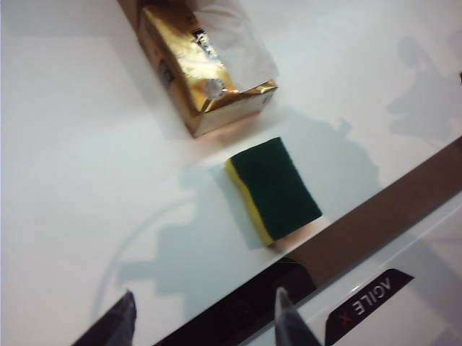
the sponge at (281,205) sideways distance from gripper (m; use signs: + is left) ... -0.055
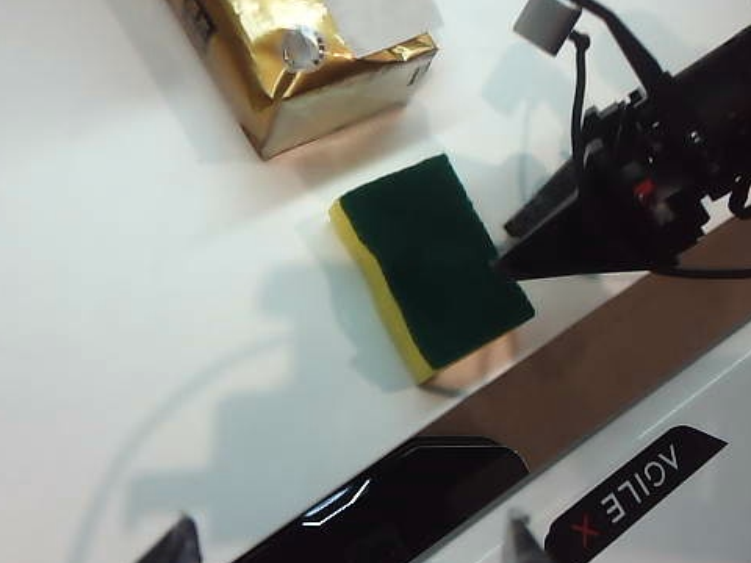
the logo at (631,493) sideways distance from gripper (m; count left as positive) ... -0.124
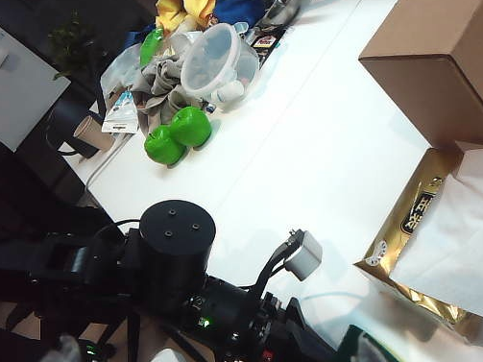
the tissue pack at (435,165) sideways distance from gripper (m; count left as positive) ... -0.157
